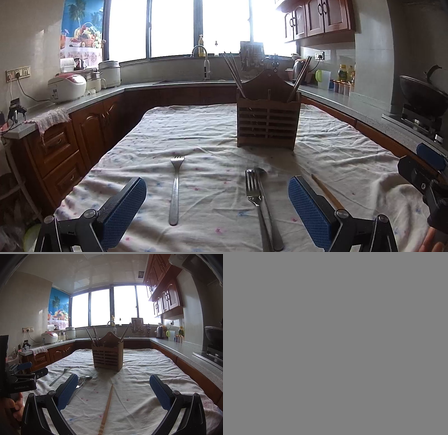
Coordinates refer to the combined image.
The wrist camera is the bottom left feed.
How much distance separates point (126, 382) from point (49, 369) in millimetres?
434

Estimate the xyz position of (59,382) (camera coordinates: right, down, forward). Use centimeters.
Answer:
(-22.5, 13.7, 28.5)

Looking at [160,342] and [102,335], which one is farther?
[102,335]

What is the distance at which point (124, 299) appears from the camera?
2.014 m

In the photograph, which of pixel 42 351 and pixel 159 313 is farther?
pixel 159 313

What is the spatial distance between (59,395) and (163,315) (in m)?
1.902

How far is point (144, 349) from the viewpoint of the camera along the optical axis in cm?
73.1

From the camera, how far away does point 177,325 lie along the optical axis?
1216 millimetres

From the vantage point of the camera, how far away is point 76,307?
2.277 m

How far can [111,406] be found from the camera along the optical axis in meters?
0.193

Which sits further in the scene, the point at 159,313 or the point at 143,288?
the point at 143,288

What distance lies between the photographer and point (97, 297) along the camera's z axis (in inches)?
83.97

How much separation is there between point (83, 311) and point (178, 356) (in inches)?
100.23

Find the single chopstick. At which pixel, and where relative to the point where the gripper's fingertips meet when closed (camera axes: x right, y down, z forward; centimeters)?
[107,408], offset (-1.6, 11.7, 5.4)

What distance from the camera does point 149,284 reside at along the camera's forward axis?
4.308 ft

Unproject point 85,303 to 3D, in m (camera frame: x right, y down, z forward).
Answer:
(-0.842, -1.365, 2.206)

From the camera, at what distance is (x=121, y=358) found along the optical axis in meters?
0.421

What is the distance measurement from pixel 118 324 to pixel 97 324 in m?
0.619
